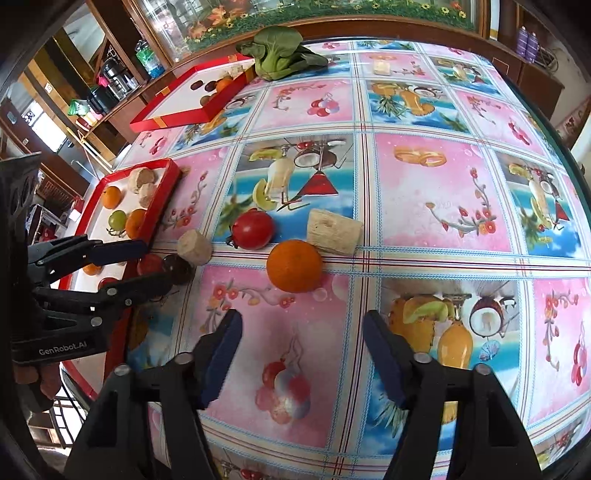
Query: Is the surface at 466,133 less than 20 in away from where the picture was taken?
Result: Yes.
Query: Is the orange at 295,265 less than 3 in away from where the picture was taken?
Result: No.
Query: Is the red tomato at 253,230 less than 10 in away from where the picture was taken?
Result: Yes.
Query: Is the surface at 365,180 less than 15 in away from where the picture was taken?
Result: Yes.
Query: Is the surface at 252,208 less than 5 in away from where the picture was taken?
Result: No.
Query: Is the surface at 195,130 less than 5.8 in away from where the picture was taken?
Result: No.
